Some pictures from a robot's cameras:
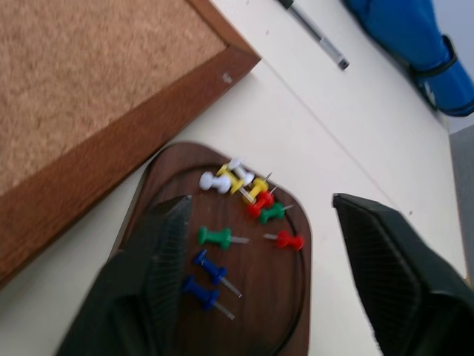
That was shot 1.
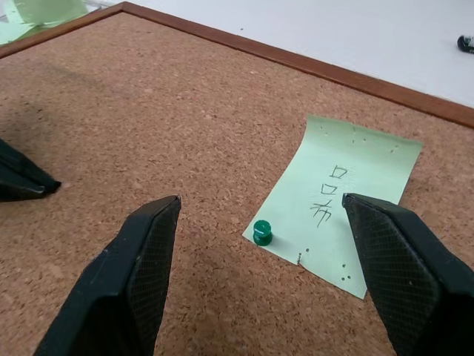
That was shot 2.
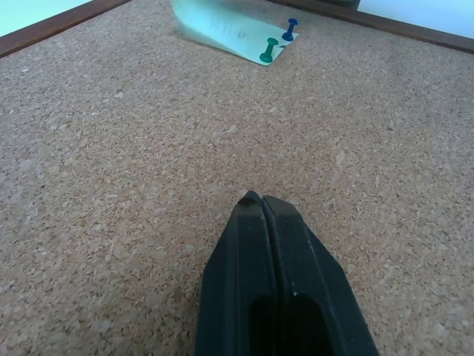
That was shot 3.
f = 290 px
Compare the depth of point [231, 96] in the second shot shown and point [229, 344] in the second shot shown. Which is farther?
point [231, 96] in the second shot shown
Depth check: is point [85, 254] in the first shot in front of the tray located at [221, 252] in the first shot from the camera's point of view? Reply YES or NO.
YES
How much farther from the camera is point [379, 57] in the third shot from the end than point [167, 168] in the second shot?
25.9 cm
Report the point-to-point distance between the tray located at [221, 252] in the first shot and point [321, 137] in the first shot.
14.4 cm
